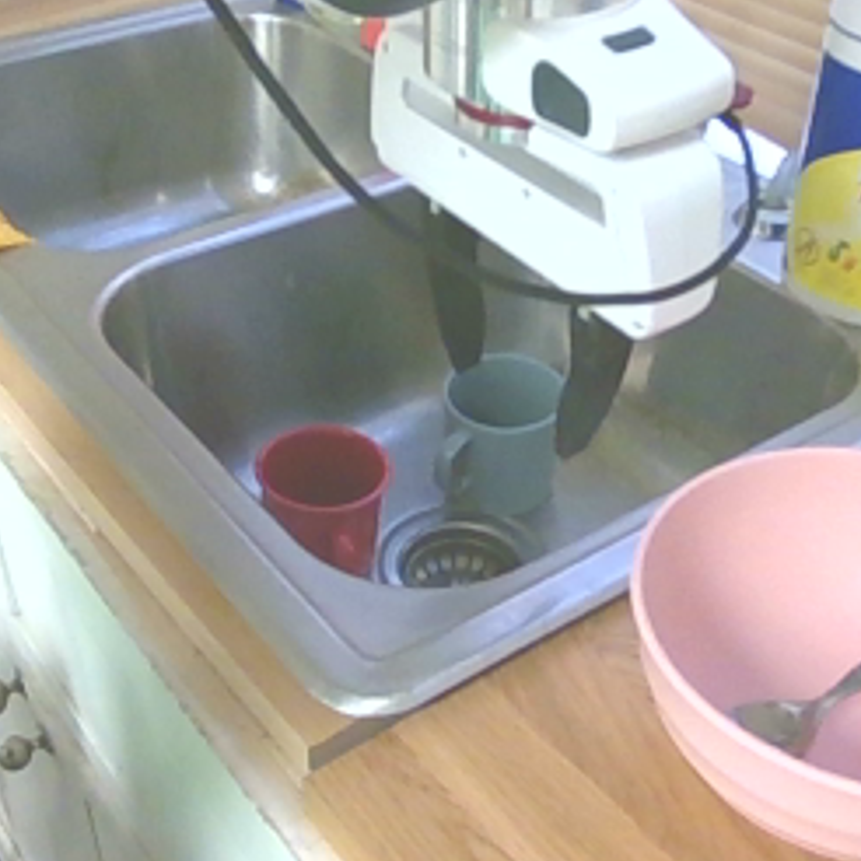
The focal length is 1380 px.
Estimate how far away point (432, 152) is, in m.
0.623
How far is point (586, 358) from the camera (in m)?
0.589
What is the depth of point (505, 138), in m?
0.575
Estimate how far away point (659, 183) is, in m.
0.506
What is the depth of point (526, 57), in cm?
51.0
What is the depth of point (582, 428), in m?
0.622
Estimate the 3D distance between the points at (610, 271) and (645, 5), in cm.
10.2
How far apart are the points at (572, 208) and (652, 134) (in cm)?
5.9
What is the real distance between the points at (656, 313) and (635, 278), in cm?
1.7
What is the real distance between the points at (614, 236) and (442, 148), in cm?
11.5
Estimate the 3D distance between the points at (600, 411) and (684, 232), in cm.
12.4
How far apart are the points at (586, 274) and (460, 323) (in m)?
0.130
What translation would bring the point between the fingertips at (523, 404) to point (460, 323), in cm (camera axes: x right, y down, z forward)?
-3.0, -3.9, 0.7
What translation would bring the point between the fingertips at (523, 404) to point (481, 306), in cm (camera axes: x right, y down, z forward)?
-2.0, -4.8, 1.0
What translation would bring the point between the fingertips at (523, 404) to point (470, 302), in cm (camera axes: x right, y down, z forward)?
-2.5, -4.9, 0.4
